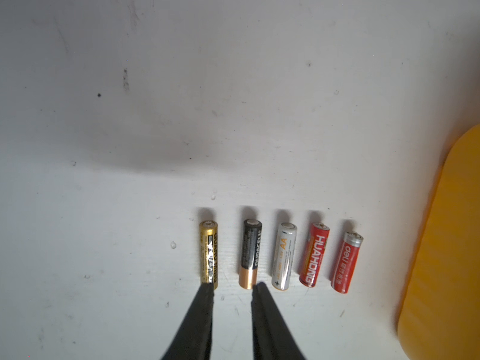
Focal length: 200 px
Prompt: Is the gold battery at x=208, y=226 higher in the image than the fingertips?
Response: yes

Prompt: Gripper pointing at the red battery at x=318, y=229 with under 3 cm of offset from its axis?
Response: no

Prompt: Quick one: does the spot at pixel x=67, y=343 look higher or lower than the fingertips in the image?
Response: lower

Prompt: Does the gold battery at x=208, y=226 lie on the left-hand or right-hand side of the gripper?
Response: left

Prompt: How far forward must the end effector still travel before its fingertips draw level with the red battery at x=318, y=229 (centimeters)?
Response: 5.8

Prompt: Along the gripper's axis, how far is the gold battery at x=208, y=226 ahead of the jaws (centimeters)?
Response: 4.9

